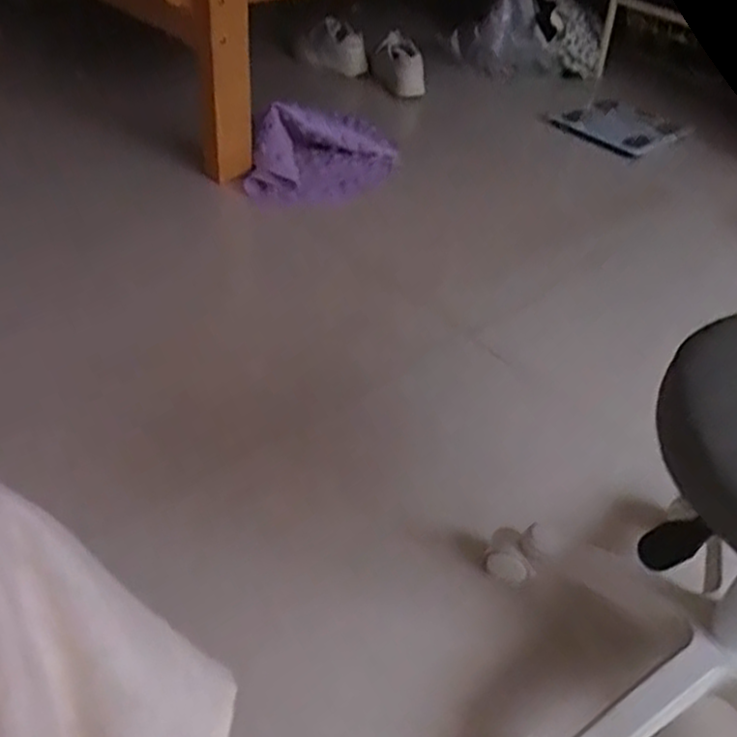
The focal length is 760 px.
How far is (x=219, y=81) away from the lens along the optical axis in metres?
1.348

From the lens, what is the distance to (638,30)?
1916mm

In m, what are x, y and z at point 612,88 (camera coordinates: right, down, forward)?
(0.643, -0.737, 1.997)

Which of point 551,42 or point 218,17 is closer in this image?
point 218,17

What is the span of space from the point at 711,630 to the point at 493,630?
0.216 metres

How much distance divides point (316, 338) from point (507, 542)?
0.441 m

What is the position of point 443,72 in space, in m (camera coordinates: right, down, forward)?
(0.189, -0.746, 1.910)

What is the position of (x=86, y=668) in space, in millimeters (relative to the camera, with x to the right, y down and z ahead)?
(-143, 152, 385)

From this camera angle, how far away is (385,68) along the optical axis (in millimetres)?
1854

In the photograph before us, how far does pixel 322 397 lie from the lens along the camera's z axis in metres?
1.073

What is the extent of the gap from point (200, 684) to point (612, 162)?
1482 mm

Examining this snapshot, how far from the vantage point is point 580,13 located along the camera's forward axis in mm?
1930

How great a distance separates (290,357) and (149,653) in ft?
2.258

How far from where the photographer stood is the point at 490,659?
77.1 centimetres

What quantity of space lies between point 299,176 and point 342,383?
540mm

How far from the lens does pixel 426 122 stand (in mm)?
1756

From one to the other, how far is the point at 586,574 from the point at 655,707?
15.4 centimetres

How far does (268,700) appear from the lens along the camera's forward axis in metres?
0.768

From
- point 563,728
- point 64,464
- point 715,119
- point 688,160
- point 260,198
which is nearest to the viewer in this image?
point 563,728

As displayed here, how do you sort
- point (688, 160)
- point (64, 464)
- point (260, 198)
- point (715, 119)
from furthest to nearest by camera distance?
1. point (715, 119)
2. point (688, 160)
3. point (260, 198)
4. point (64, 464)

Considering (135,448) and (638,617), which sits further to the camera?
(135,448)

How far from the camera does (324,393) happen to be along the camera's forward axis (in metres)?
1.080

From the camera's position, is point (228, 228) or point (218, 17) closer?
point (218, 17)
